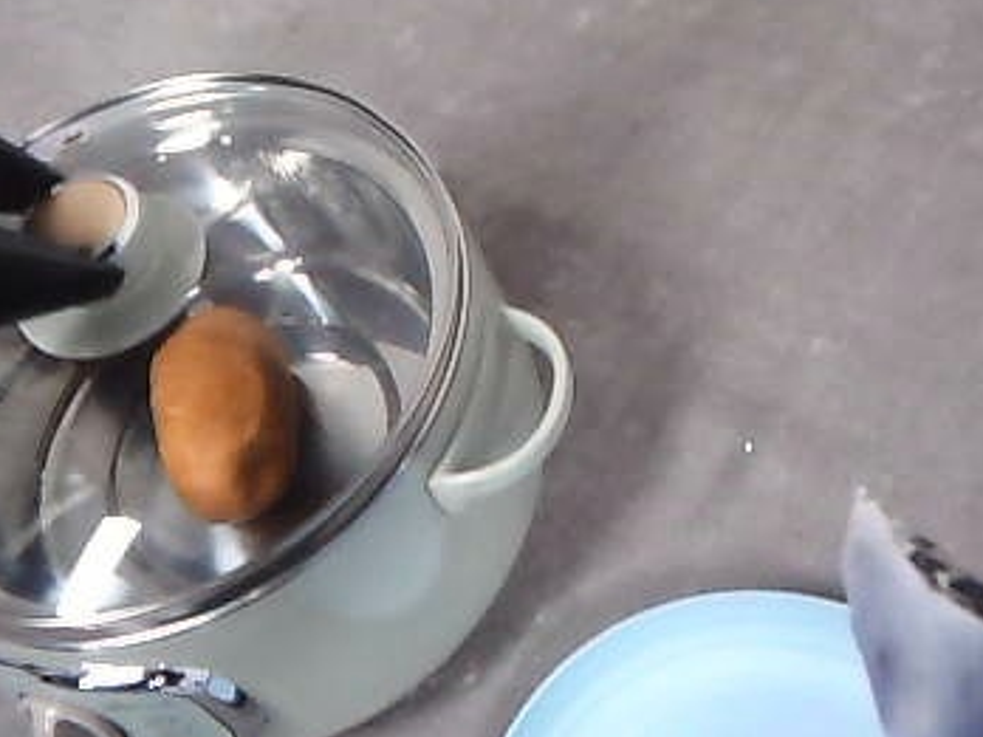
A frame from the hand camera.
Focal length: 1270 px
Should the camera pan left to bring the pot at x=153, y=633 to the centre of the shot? Yes
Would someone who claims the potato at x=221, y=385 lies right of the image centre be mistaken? Yes
